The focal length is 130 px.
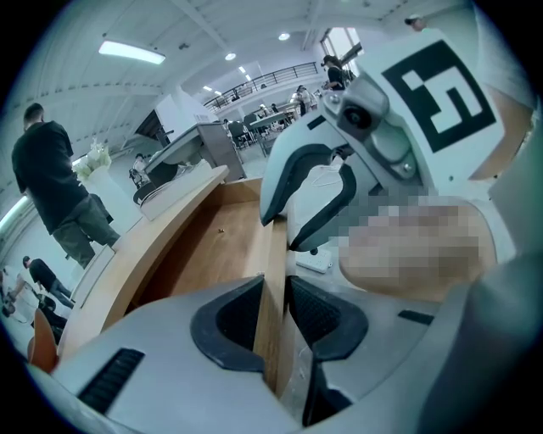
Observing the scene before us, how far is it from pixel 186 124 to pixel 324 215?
153.42 inches

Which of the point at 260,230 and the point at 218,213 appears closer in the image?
the point at 260,230

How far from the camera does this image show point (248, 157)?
309.0cm

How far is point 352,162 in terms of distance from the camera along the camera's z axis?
100 mm

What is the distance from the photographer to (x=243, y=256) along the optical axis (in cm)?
19.9

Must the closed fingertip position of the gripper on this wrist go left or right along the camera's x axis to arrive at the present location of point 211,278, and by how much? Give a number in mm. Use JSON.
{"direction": "left", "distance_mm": 108}

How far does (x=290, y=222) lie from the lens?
0.142 metres

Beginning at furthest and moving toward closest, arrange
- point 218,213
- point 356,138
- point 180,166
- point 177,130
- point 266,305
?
1. point 177,130
2. point 180,166
3. point 218,213
4. point 356,138
5. point 266,305

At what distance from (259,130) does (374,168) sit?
3121 millimetres

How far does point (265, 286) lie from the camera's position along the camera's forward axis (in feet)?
0.249

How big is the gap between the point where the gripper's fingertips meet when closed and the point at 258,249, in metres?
0.100

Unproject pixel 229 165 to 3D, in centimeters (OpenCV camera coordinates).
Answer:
(-39.7, -43.6, 104.8)

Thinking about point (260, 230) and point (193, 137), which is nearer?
point (260, 230)

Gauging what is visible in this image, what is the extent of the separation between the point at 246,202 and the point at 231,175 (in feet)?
2.708

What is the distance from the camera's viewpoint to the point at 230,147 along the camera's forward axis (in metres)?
1.133

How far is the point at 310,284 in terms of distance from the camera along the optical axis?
0.226 feet

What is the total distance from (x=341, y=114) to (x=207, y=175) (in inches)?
11.25

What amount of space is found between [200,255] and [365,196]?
268mm

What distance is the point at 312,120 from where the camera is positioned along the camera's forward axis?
10.3 cm

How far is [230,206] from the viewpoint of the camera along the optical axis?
1.132ft

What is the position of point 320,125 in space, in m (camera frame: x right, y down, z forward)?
(0.043, -0.085, 0.102)

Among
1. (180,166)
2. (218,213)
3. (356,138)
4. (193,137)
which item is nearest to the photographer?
(356,138)

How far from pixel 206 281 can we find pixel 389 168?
0.878 ft

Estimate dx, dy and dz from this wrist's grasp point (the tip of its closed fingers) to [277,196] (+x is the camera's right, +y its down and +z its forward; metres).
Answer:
(-0.006, -0.072, 0.015)

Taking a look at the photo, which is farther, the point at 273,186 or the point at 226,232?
the point at 226,232

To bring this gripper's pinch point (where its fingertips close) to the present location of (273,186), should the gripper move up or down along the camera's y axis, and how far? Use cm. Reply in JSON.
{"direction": "up", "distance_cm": 8.1}

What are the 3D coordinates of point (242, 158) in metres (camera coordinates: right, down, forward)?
(-0.857, -1.511, 3.156)
